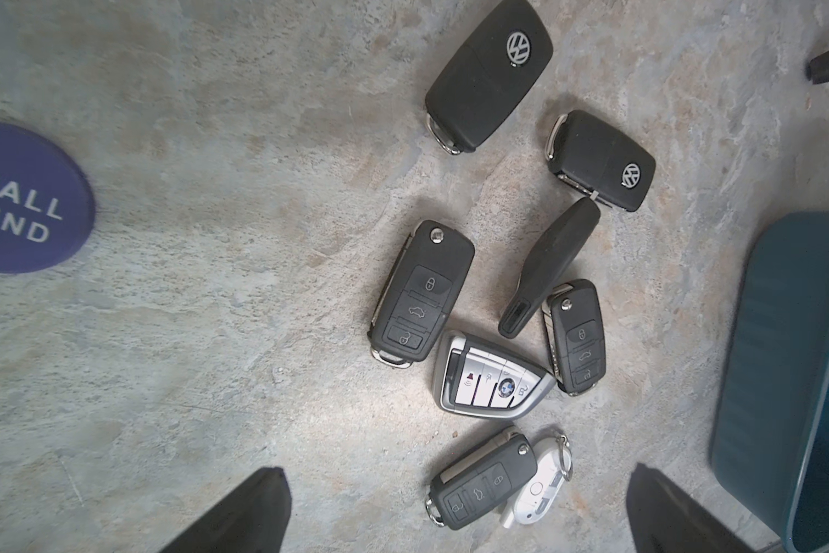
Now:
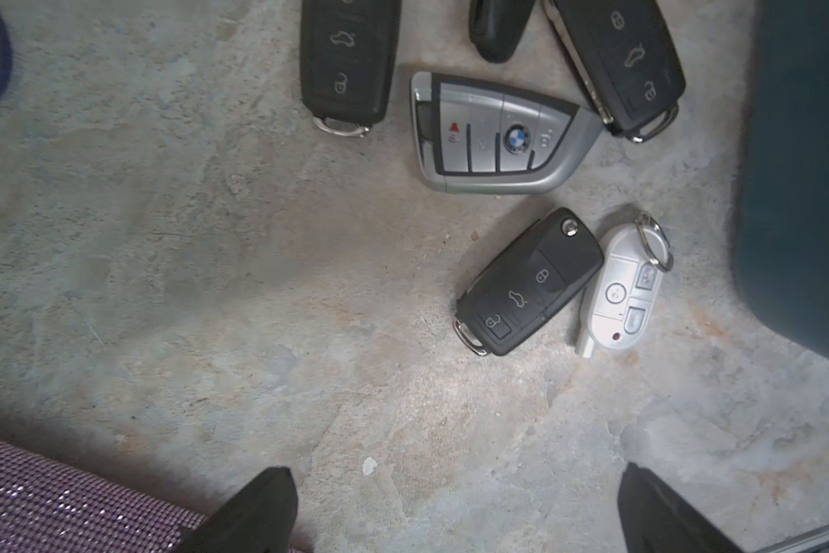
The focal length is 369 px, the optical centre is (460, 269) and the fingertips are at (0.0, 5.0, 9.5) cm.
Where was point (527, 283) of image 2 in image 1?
[487, 484]
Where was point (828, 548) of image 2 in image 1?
out of view
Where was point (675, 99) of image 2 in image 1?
[598, 380]
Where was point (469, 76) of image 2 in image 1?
[487, 338]
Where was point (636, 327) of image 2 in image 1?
[542, 509]
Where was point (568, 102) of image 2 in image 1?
[541, 367]
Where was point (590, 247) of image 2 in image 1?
[531, 462]
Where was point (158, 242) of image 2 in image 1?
[185, 413]
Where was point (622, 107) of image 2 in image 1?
[570, 379]
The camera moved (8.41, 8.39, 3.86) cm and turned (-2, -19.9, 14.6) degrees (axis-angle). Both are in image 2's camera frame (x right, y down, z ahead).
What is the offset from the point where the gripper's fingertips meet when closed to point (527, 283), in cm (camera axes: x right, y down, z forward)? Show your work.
Same point in image 1: (487, 484)
Lens distortion: small, but non-square pixels can throw off triangulation
Depth ≈ 15.1 cm
Right of the camera = (x - centre x) × depth / focal length = (527 - 460) × 15.1 / 369 = 2.7 cm
Down from the camera = (y - centre y) × depth / focal length = (283 - 269) × 15.1 / 369 = 0.6 cm
From the fingertips = (right, down, depth) - fingertips = (2.7, 0.6, 15.1) - (0.0, 5.0, 9.5) = (2.7, -4.4, 5.6) cm
Would the fingertips close on that exact spot? no
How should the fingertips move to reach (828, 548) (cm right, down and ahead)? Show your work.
Same point in image 1: out of view, so can't triangulate
Depth ≈ 21.2 cm
Right of the camera ≈ 21.3 cm
Down from the camera ≈ 15.0 cm
From the fingertips = (right, down, depth) - fingertips = (21.3, 15.0, 21.2) - (0.0, 5.0, 9.5) = (21.3, 10.0, 11.7) cm
Would the fingertips close on that exact spot? no
